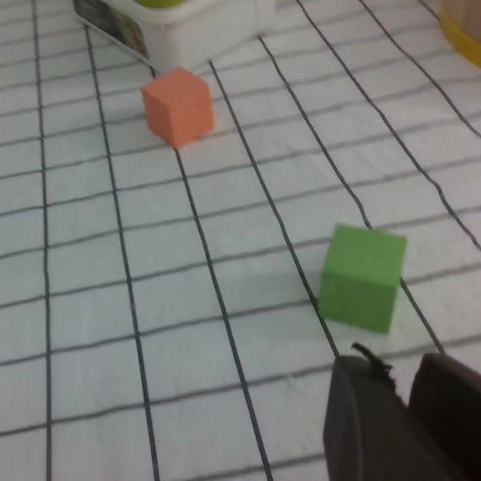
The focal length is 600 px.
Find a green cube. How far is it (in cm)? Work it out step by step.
Location: (360, 276)
Edges: (351, 324), (370, 229)
Apparent size = sqrt((370 - 351)^2 + (324 - 229)^2) = 97 px
Physical size ≈ 5.0 cm
Depth = focal length * physical size / apparent size = 600 * 5.0 / 97 = 30.9 cm
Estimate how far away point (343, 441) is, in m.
0.103
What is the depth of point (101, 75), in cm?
54.9
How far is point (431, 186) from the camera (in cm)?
38.9
